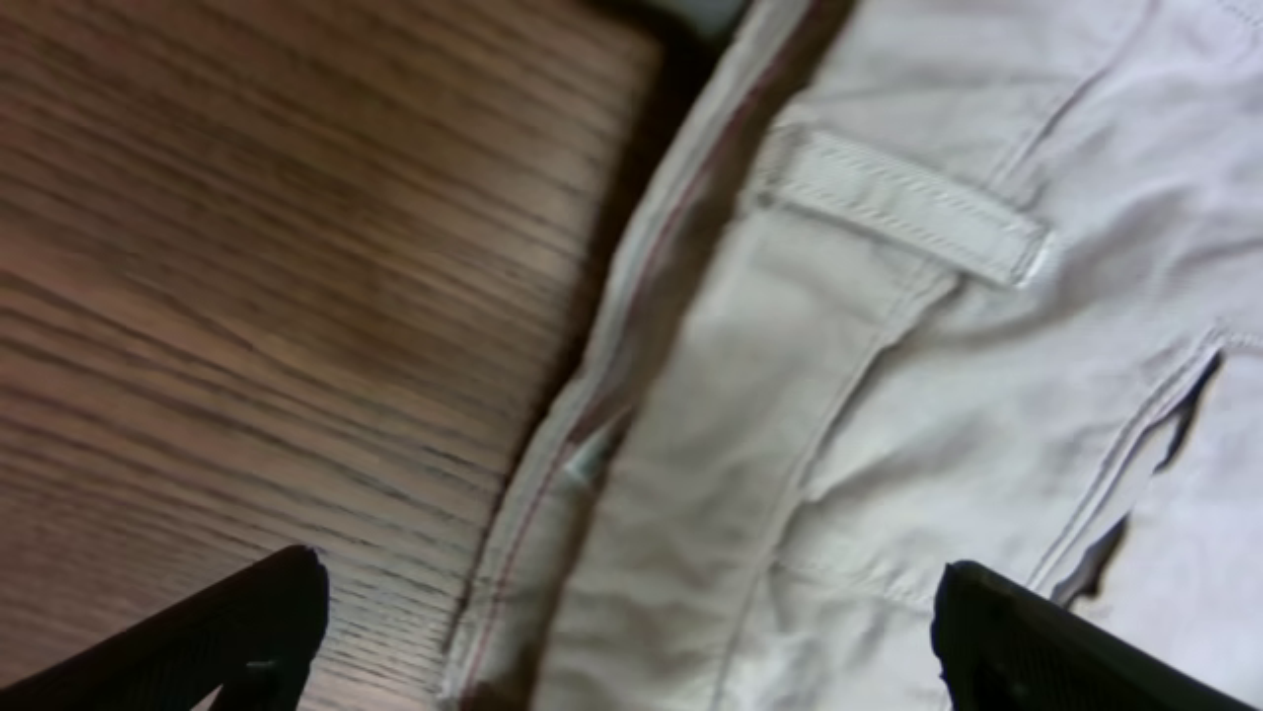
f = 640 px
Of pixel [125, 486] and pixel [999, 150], pixel [125, 486] is lower.
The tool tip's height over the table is 0.058 m.
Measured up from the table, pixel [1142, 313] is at 0.044 m.
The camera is 0.143 m above the table.
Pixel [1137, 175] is 0.043 m above the table.
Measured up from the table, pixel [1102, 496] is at 0.040 m.
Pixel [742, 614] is 0.027 m above the table.
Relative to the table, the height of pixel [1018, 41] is 0.048 m.
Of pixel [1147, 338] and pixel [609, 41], pixel [1147, 338] is higher.
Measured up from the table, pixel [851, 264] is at 0.036 m.
